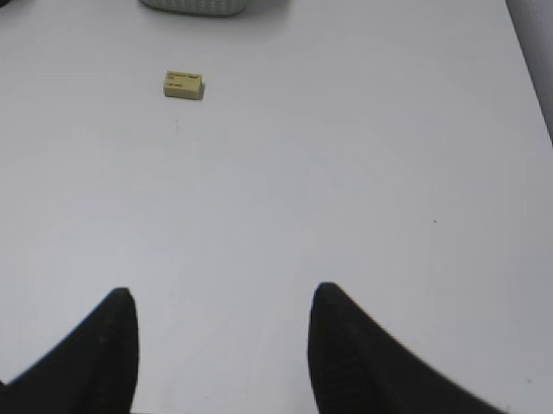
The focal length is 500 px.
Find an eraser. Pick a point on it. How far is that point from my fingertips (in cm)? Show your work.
Where the fingertips would meet: at (226, 324), depth: about 12.1 cm
Eraser: at (184, 86), depth: about 43.4 cm
Forward = object depth - fingertip depth = 43.4 - 12.1 = 31.3 cm
Right of the fingertips: about -3.9 cm
Down from the fingertips: about -14.2 cm
Straight-line distance = sqrt(forward^2 + right^2 + down^2) = sqrt(31.3^2 + (-3.9)^2 + (-14.2)^2) = 34.6 cm
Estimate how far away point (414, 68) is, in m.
0.463
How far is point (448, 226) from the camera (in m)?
0.379
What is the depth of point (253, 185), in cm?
39.4
